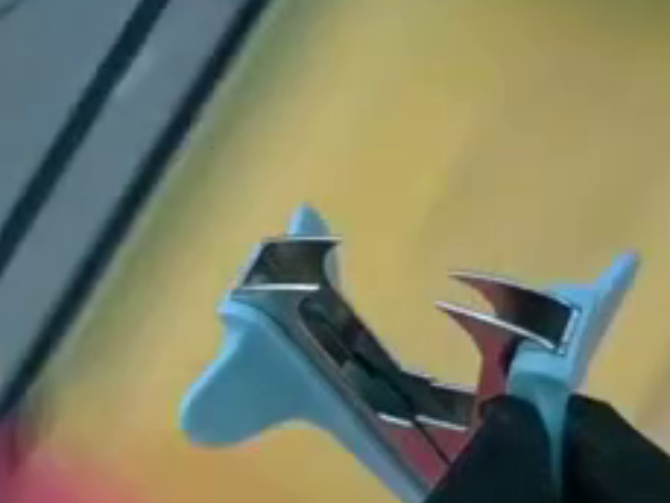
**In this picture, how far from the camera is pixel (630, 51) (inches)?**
The depth is 13.8 inches.

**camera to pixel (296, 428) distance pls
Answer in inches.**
About 15.0 inches.

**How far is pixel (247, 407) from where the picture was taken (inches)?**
Roughly 5.2 inches.

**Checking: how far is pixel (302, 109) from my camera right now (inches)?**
Pixel (302, 109) sits about 16.7 inches away.

